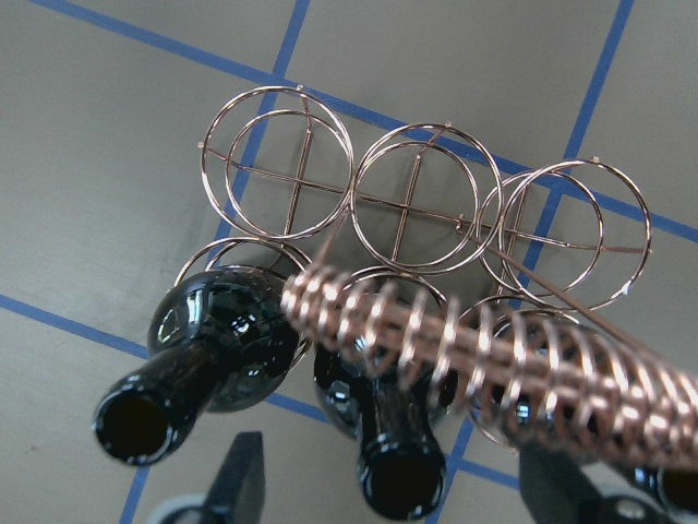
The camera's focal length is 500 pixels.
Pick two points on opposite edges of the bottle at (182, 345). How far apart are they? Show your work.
Actual span ≈ 5.9 cm
Endpoints: (159, 306), (220, 411)
Apparent span = √((220 - 159)² + (411 - 306)²) = 121 px
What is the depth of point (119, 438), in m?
0.154
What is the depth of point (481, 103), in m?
0.392
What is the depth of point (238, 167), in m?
0.392
